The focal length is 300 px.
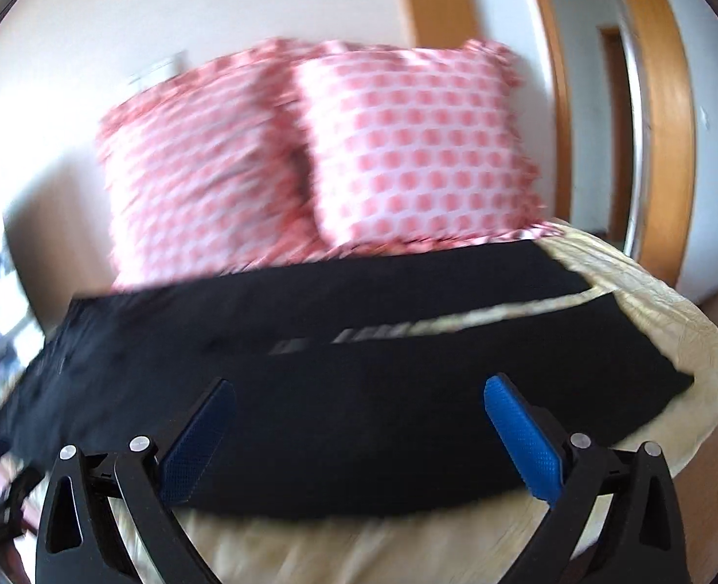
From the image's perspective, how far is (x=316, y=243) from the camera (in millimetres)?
510

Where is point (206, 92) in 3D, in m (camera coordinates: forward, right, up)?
(0.419, -0.286, 0.373)

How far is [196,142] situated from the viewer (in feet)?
1.421

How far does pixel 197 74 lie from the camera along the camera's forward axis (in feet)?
1.427

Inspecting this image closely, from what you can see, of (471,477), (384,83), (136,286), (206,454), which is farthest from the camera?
(136,286)

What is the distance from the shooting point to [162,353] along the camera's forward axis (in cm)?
32.0

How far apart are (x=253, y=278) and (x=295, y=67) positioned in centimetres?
40.1

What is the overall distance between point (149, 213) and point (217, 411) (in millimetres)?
538

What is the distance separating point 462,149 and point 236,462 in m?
0.490

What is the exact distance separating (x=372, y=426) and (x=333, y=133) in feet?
1.394

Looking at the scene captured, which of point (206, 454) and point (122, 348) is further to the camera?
point (122, 348)

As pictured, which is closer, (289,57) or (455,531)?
(455,531)

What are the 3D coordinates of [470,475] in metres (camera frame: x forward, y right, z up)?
(0.166, 0.075, -0.124)

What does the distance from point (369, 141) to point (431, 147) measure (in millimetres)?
95

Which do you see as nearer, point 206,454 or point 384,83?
point 206,454

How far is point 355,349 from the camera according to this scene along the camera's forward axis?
292 mm

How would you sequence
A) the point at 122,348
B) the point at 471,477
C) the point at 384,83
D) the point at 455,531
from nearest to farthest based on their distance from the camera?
the point at 455,531 < the point at 471,477 < the point at 122,348 < the point at 384,83

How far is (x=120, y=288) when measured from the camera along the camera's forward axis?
545 millimetres

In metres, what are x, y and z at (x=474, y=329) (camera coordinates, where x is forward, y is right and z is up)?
(0.295, 0.120, -0.039)

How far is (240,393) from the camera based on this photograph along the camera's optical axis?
0.847 feet

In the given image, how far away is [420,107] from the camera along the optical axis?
397 mm

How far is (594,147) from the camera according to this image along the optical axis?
175.4cm

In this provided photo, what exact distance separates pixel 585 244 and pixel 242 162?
630mm
